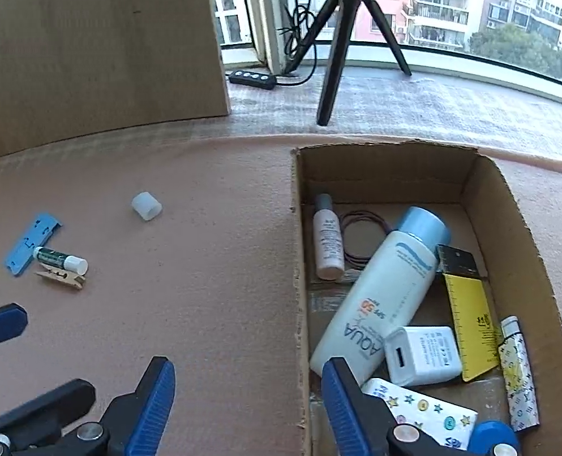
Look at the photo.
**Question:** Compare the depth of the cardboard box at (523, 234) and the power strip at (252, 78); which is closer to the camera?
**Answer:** The cardboard box

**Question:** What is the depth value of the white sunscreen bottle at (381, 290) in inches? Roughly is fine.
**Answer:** 9 in

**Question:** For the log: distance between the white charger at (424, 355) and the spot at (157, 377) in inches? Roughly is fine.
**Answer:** 6 in

